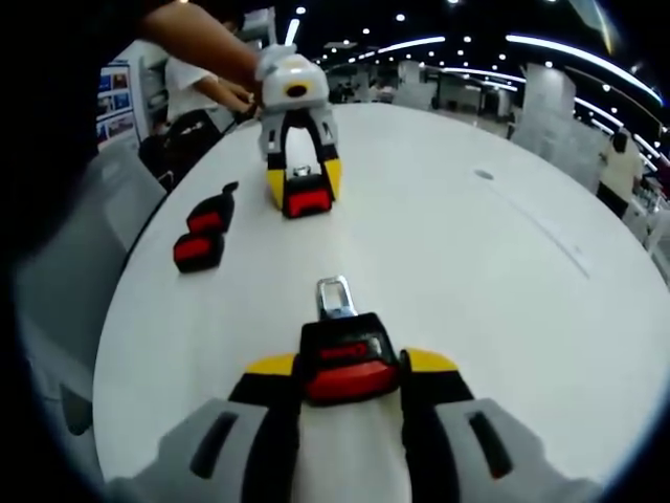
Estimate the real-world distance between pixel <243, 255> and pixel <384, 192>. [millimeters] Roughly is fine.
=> 186
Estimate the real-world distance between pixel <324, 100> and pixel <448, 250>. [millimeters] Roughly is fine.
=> 212
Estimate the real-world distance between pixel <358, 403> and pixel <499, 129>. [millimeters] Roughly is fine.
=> 6023
